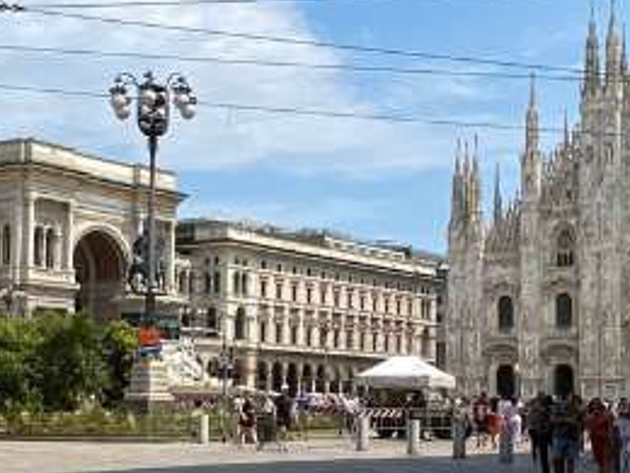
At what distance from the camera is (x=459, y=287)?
254ft

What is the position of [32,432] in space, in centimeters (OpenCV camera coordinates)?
(-691, 485, 3026)

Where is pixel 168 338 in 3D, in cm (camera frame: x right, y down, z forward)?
(-481, 336, 4130)

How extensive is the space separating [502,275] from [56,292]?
1032 inches

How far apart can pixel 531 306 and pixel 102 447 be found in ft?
164

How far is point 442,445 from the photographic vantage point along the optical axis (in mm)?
36123

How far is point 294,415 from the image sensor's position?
3775 cm

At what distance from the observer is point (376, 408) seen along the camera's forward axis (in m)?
42.0

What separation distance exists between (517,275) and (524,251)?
167cm

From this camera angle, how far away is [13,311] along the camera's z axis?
228 ft

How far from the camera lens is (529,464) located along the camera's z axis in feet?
89.2

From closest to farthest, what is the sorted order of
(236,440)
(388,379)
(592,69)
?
(236,440)
(388,379)
(592,69)

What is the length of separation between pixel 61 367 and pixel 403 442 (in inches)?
440

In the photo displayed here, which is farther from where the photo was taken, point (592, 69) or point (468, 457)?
point (592, 69)

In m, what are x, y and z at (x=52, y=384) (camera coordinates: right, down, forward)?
(-8.34, 4.73, 39.38)

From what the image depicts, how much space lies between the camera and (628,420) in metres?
24.8

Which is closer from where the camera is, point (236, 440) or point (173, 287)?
point (236, 440)

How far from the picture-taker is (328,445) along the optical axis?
32301 millimetres

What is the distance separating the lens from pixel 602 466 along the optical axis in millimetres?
19897

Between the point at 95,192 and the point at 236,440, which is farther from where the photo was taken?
the point at 95,192

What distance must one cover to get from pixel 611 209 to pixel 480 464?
47525 mm

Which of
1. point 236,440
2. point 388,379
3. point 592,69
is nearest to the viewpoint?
point 236,440

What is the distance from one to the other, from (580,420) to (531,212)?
5488cm
